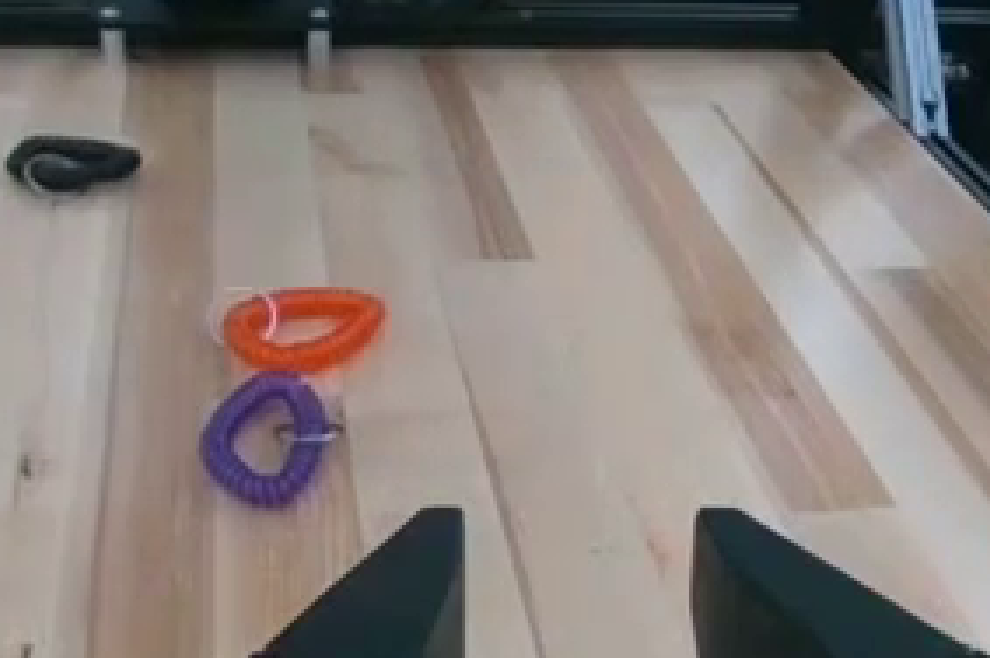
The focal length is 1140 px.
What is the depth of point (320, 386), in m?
0.408
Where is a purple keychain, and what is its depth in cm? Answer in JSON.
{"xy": [271, 491], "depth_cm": 36.0}
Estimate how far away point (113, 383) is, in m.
0.399
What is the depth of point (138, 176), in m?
0.510
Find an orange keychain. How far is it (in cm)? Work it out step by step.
Pixel: (341, 306)
Edges: (225, 330), (379, 330)
Size in the image = 379 - 225 = 154 px
Real size ≈ 5.7 cm
Depth = focal length · real size / size in the image = 1140 · 5.7 / 154 = 42.2 cm
